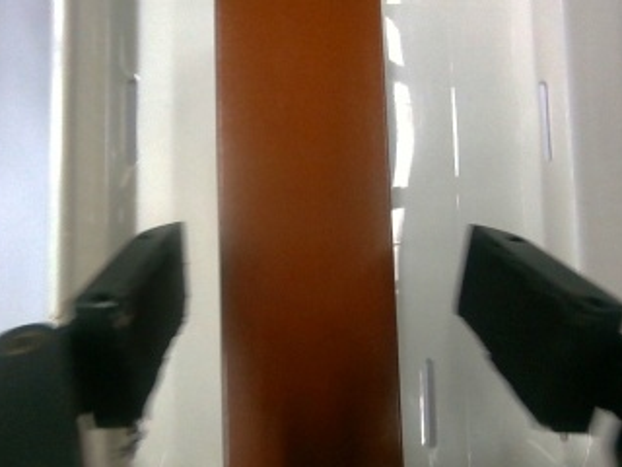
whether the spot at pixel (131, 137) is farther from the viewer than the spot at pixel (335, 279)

Yes

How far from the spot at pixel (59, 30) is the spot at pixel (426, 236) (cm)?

17.3 cm

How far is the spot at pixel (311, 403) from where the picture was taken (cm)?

9.9 cm

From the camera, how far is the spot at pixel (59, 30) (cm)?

16.5 cm

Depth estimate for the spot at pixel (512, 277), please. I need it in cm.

7.5 cm

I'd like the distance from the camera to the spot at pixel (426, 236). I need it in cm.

17.8 cm

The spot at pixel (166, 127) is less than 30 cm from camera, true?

Yes

